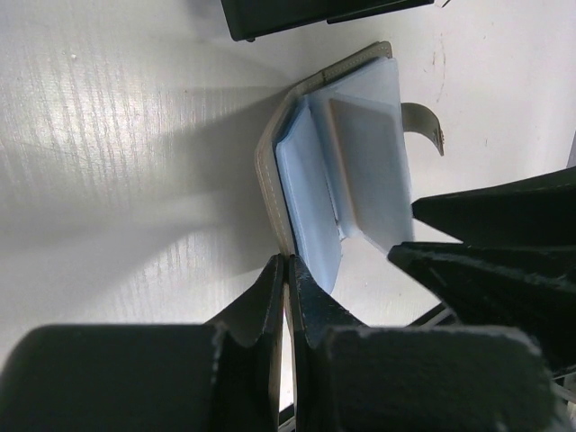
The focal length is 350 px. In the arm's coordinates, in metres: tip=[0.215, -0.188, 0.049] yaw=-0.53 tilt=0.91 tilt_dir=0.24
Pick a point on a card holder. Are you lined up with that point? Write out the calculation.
Card holder: at (333, 171)
Where the gripper would land, going straight down: (230, 240)
Offset right in the image ≈ 0.055 m
Offset up in the image ≈ 0.030 m
Image right, in the arm's axes = (cos(yaw), sin(yaw)) = (cos(-0.53), sin(-0.53)) = (0.863, -0.506)
Image up, in the arm's axes = (-sin(yaw), cos(yaw)) = (0.506, 0.863)
Move = offset right × image right + offset up × image up = 0.055 × (0.863, -0.506) + 0.030 × (0.506, 0.863) = (0.063, -0.002) m
New position = tip + move = (0.215, -0.188) + (0.063, -0.002) = (0.278, -0.190) m
Distance to move = √(0.063² + (-0.002)²) = 0.063 m
Lined up (within 0.02 m)? 0.063 ≥ 0.02, so no
